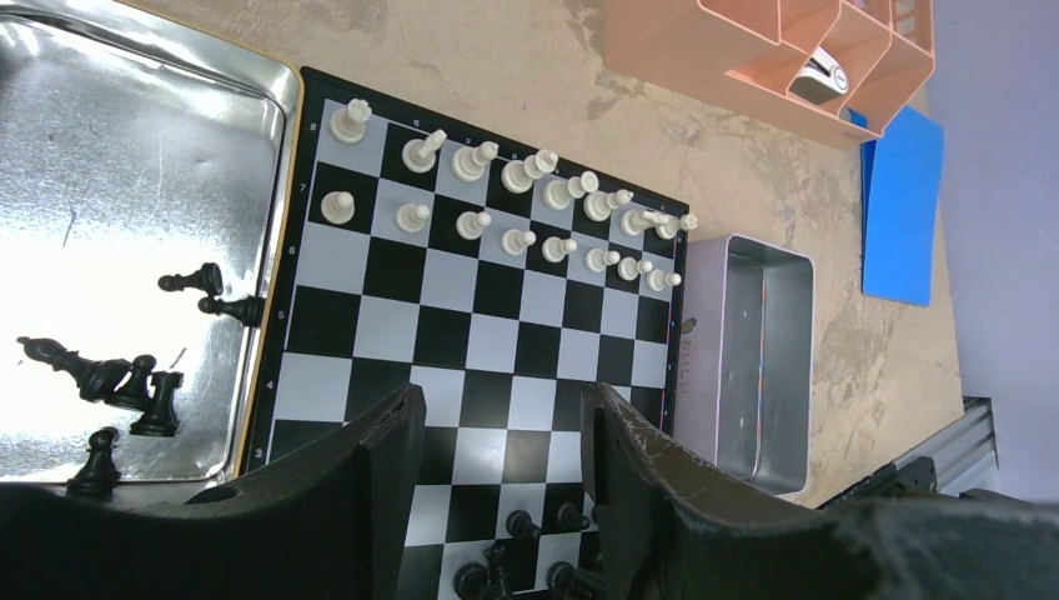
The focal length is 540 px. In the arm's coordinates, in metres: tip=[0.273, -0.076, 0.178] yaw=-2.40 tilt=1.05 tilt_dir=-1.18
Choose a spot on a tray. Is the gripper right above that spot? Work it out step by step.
Tray: at (149, 111)
Going straight down, the gripper lands at: (362, 382)
Offset right in the image: about -0.102 m
Offset up in the image: about 0.122 m
Image right, in the arm's axes = (cos(yaw), sin(yaw)) = (cos(-2.40), sin(-2.40)) = (-0.737, -0.675)
Image up, in the arm's axes = (-sin(yaw), cos(yaw)) = (0.675, -0.737)
Move = offset right * image right + offset up * image up = -0.102 * (-0.737, -0.675) + 0.122 * (0.675, -0.737) = (0.158, -0.021) m
Goal = tip + move = (0.273, -0.076) + (0.158, -0.021) = (0.431, -0.097) m
Length of the move = sqrt(0.158^2 + (-0.021)^2) = 0.159 m
Lined up (within 0.02 m)? 0.159 >= 0.02, so no
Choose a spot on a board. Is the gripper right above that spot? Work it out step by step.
Board: at (446, 315)
Going straight down, the gripper lands at: (362, 382)
Offset right in the image: about 0.042 m
Offset up in the image: about 0.038 m
Image right, in the arm's axes = (cos(yaw), sin(yaw)) = (cos(-2.40), sin(-2.40)) = (-0.737, -0.675)
Image up, in the arm's axes = (-sin(yaw), cos(yaw)) = (0.675, -0.737)
Move = offset right * image right + offset up * image up = 0.042 * (-0.737, -0.675) + 0.038 * (0.675, -0.737) = (-0.005, -0.056) m
Goal = tip + move = (0.273, -0.076) + (-0.005, -0.056) = (0.268, -0.132) m
Length of the move = sqrt((-0.005)^2 + (-0.056)^2) = 0.056 m
Lined up (within 0.02 m)? 0.056 >= 0.02, so no
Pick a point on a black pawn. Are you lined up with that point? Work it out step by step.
Black pawn: at (204, 280)
Going straight down, the gripper lands at: (362, 382)
Offset right in the image: about -0.076 m
Offset up in the image: about 0.048 m
Image right, in the arm's axes = (cos(yaw), sin(yaw)) = (cos(-2.40), sin(-2.40)) = (-0.737, -0.675)
Image up, in the arm's axes = (-sin(yaw), cos(yaw)) = (0.675, -0.737)
Move = offset right * image right + offset up * image up = -0.076 * (-0.737, -0.675) + 0.048 * (0.675, -0.737) = (0.088, 0.016) m
Goal = tip + move = (0.273, -0.076) + (0.088, 0.016) = (0.361, -0.060) m
Length of the move = sqrt(0.088^2 + 0.016^2) = 0.089 m
Lined up (within 0.02 m)? 0.089 >= 0.02, so no
